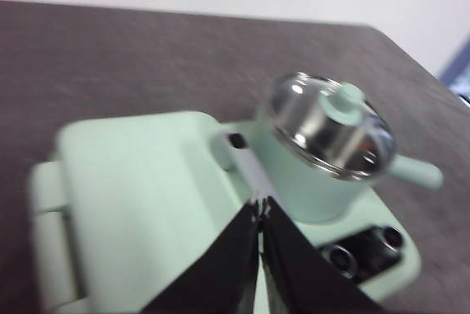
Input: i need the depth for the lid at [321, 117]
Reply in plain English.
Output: From where the picture was taken, the lid at [321, 117] is about 38.7 centimeters away.
